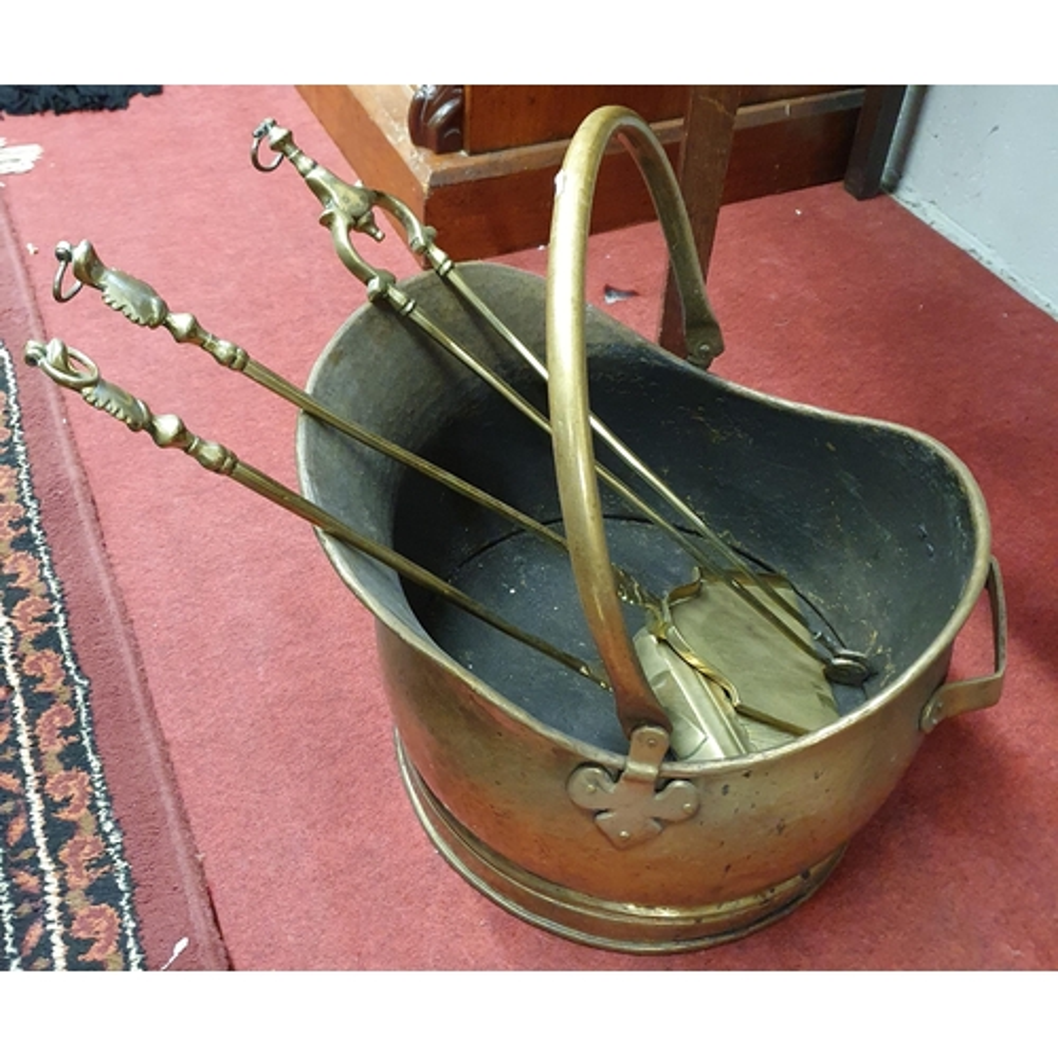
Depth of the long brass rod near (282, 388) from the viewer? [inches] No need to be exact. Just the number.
35
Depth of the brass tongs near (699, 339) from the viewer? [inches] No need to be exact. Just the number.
41
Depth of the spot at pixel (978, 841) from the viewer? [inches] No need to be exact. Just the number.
41
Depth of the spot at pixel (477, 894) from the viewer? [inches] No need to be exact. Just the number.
40
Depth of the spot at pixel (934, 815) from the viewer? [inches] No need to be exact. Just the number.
41
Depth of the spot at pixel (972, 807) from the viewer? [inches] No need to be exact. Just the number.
41
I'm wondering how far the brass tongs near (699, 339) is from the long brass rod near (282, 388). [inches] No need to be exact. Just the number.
11
